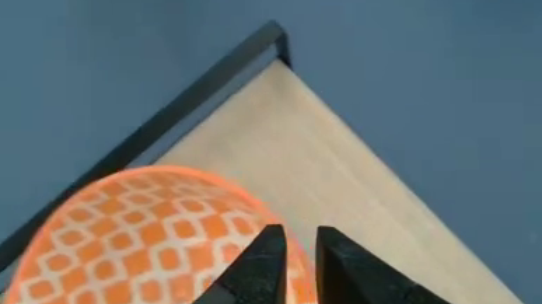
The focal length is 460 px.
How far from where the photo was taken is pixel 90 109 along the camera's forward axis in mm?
424

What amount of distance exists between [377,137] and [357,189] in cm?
14.6

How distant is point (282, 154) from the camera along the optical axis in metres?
0.235

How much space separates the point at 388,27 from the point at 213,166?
24.3 cm

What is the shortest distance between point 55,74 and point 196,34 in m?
0.148

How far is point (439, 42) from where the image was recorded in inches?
15.38

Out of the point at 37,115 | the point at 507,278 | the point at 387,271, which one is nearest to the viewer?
the point at 387,271

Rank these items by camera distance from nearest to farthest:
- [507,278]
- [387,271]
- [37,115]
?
1. [387,271]
2. [507,278]
3. [37,115]

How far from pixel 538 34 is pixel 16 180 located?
0.476 metres

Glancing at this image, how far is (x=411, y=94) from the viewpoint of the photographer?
0.376 m

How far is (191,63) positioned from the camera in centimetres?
42.3

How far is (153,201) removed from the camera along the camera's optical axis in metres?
0.172

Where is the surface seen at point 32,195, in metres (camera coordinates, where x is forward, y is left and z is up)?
(0.404, 0.218, -0.040)

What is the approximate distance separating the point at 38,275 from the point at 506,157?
0.325 m

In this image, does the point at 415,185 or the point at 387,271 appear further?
the point at 415,185

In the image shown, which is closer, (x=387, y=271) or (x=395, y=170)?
(x=387, y=271)

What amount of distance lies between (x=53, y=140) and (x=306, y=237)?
300 millimetres

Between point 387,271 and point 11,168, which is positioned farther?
point 11,168

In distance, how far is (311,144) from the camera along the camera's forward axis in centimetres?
23.6

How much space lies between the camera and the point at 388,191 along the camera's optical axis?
227mm

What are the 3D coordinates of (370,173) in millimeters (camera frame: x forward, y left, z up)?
(231, -50, -11)

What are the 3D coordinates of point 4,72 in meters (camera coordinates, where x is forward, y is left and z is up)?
(0.453, 0.272, 0.081)

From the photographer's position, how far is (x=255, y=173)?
9.17 inches
